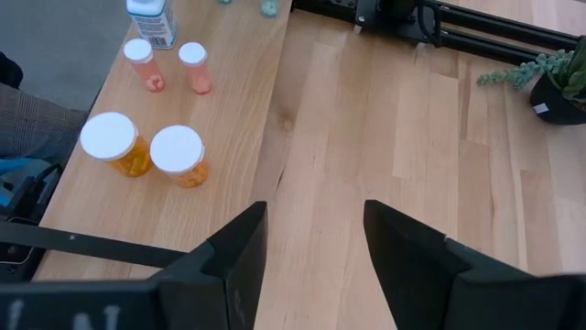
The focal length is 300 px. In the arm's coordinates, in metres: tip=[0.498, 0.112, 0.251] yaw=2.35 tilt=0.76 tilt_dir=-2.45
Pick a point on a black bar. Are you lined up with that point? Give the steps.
Black bar: pixel (48, 238)
Spot straight below the gripper: (284, 263)
Offset right in the picture ~ -0.144 m
Offset up in the picture ~ -0.002 m
Picture right, in the arm's axes = (cos(yaw), sin(yaw)) = (cos(2.35), sin(2.35)) = (-0.703, 0.711)
Picture up, in the arm's axes = (-sin(yaw), cos(yaw)) = (-0.711, -0.703)
Move = offset right * picture right + offset up * picture up = -0.144 * (-0.703, 0.711) + (-0.002) * (-0.711, -0.703) = (0.103, -0.101) m
Target = tip + move = (0.498, 0.112) + (0.103, -0.101) = (0.601, 0.011) m
Length of the move = sqrt(0.103**2 + (-0.101)**2) = 0.144 m
Lined up (within 0.02 m)? 0.144 >= 0.02, so no
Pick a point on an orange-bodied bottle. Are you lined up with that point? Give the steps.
Orange-bodied bottle: pixel (137, 47)
Spot straight below the gripper: (284, 263)
Offset right in the picture ~ -0.159 m
Offset up in the picture ~ 0.198 m
Picture right, in the arm's axes = (cos(yaw), sin(yaw)) = (cos(2.35), sin(2.35)) = (-0.703, 0.711)
Picture up, in the arm's axes = (-sin(yaw), cos(yaw)) = (-0.711, -0.703)
Move = offset right * picture right + offset up * picture up = -0.159 * (-0.703, 0.711) + 0.198 * (-0.711, -0.703) = (-0.029, -0.252) m
Target = tip + move = (0.498, 0.112) + (-0.029, -0.252) = (0.469, -0.140) m
Length of the move = sqrt((-0.029)**2 + (-0.252)**2) = 0.254 m
Lined up (within 0.02 m)? 0.254 >= 0.02, so no
